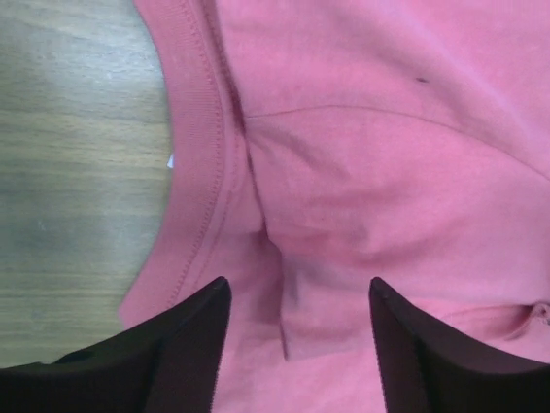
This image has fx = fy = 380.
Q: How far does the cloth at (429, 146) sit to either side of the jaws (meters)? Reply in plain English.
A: The arm's lateral step to align the jaws with the cloth at (429, 146) is 0.068 m to the right.
